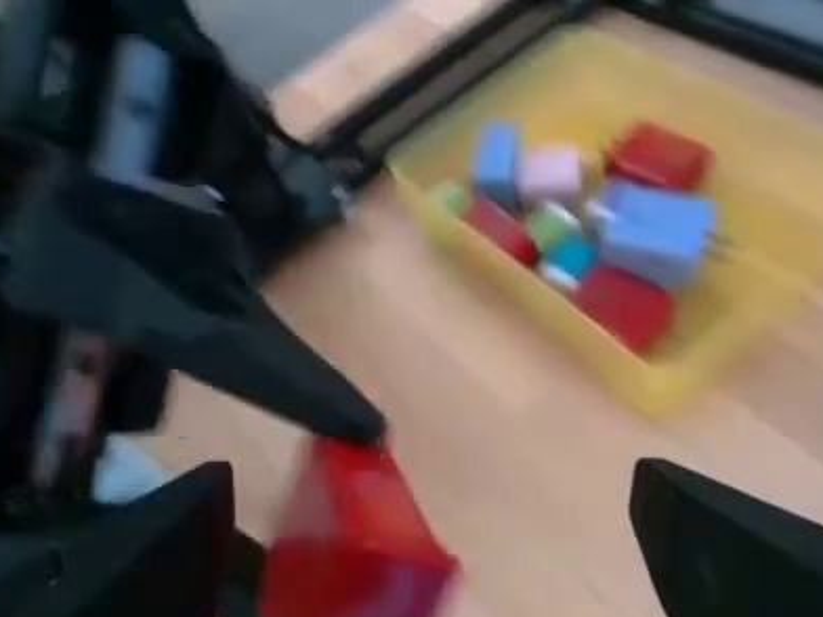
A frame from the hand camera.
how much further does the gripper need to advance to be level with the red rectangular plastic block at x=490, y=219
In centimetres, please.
38.3

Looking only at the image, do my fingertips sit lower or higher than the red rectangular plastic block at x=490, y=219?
lower

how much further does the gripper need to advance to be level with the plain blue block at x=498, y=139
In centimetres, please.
43.0

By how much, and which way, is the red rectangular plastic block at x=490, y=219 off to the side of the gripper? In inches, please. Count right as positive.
+2.6

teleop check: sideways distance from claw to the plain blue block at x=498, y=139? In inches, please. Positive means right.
+3.0

